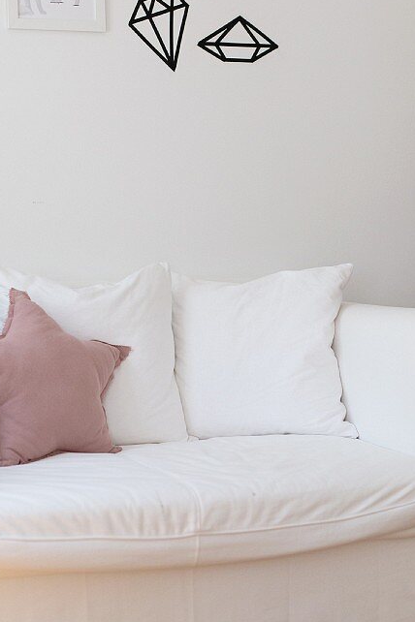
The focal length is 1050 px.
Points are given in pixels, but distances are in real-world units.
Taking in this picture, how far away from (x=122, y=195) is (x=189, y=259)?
28cm

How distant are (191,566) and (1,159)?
141cm

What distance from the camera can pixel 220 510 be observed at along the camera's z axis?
2.17m

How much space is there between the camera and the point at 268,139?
3.28 metres

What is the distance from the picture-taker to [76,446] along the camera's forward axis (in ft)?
8.43

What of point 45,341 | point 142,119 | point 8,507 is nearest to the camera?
point 8,507

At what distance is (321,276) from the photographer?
9.78ft

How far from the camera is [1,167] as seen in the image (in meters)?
3.03

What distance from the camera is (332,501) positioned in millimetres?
2269

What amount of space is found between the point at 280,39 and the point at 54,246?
38.0 inches

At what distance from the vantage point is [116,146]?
123 inches

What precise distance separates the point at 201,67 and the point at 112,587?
1.69m

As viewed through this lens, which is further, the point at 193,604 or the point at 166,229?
the point at 166,229

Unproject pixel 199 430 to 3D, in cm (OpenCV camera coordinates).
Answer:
(-2, 33, 286)

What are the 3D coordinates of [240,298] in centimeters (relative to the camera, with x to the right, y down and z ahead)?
(9, -3, 296)

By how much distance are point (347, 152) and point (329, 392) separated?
2.98ft

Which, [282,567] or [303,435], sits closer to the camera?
[282,567]

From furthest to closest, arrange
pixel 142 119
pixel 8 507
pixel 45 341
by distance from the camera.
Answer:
pixel 142 119
pixel 45 341
pixel 8 507

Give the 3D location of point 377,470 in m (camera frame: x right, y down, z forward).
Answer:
(0.38, 0.36, 2.35)

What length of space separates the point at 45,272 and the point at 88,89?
0.56 meters

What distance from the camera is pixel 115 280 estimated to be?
311 cm

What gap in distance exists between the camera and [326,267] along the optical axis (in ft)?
9.94

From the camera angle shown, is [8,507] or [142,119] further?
[142,119]
